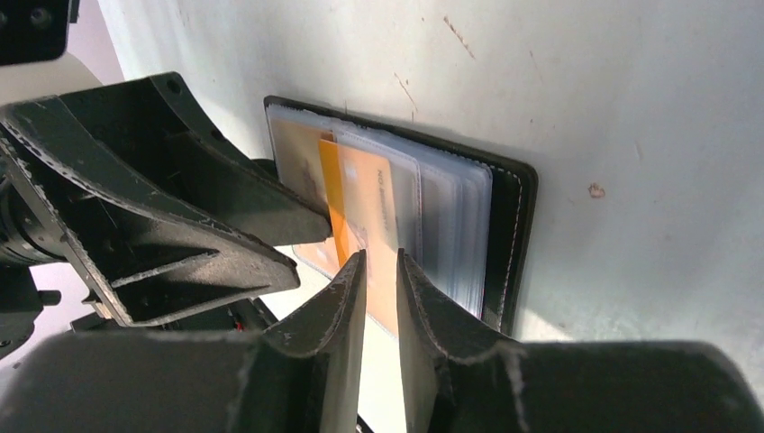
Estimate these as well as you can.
Find the left/right offset of the black card holder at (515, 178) relative to the tips of the gripper.
Answer: 3.8 centimeters right
